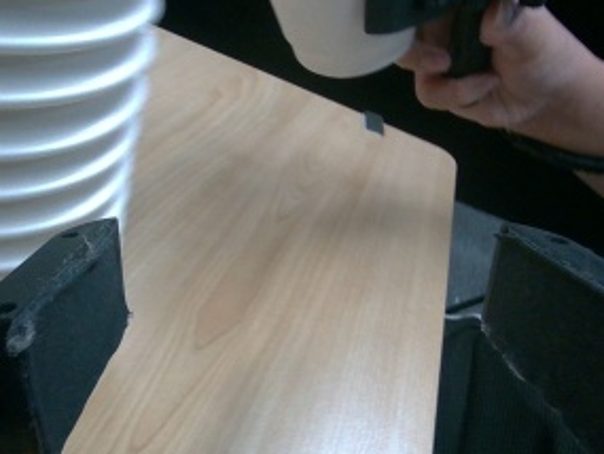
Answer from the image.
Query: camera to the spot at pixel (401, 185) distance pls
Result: About 43.1cm
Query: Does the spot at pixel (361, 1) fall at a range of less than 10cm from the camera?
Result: Nope
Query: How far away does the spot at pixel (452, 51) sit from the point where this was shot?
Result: About 25.9cm
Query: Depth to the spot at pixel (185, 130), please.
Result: About 38.3cm
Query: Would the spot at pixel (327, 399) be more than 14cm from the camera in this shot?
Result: Yep
